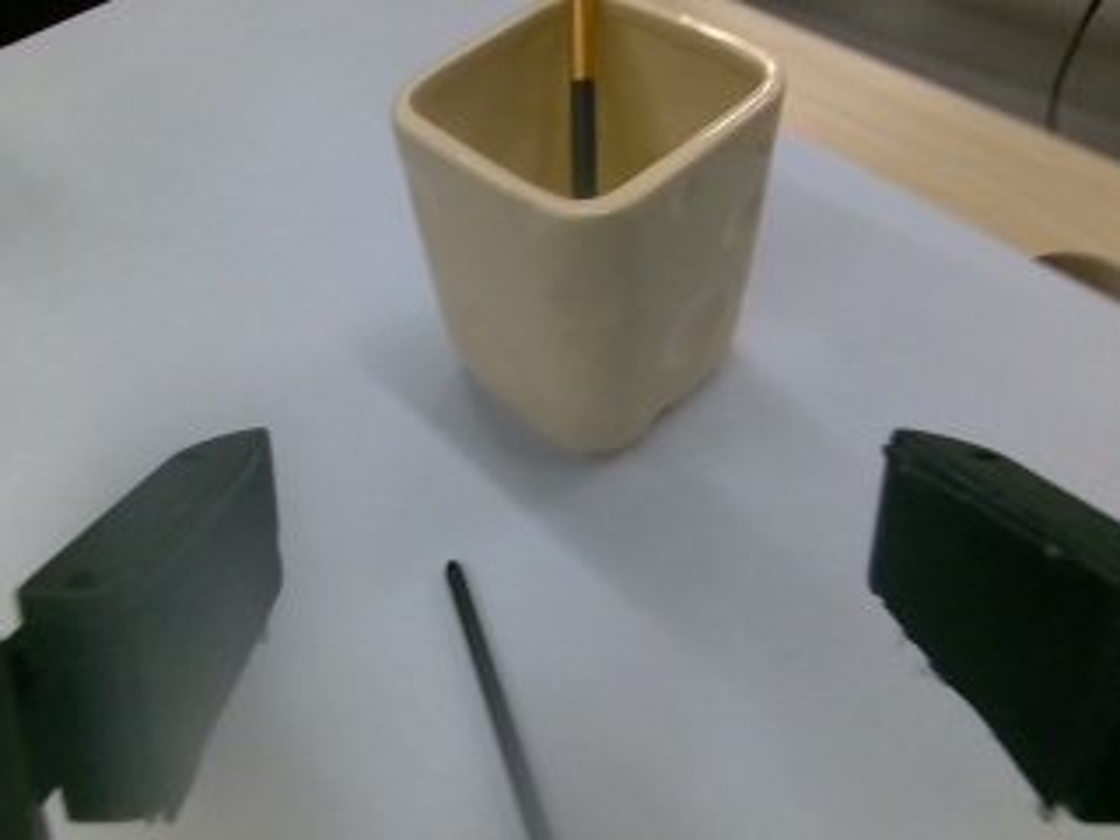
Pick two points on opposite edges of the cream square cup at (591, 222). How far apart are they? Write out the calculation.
Physical span: about 9.9 cm
Edge pixels: (410, 188), (750, 253)
Apparent span = sqrt((750 - 410)^2 + (253 - 188)^2) = 346 px
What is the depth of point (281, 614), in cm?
23.9
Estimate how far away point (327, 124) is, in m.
0.387
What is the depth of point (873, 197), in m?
0.313
